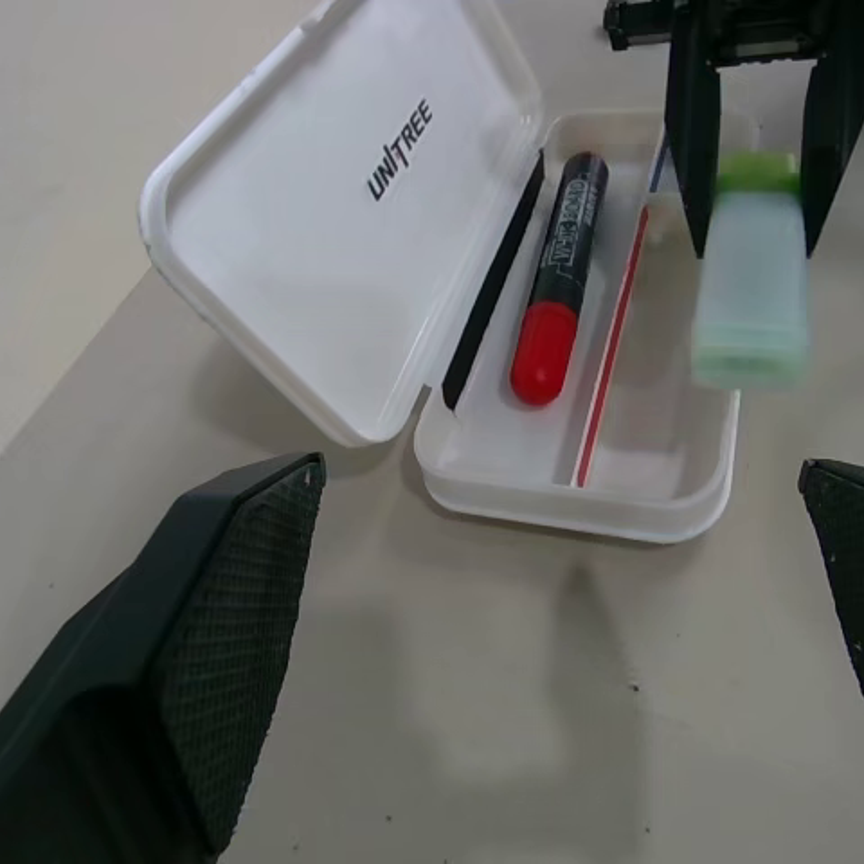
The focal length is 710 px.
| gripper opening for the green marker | 2.4 cm |
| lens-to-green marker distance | 16.5 cm |
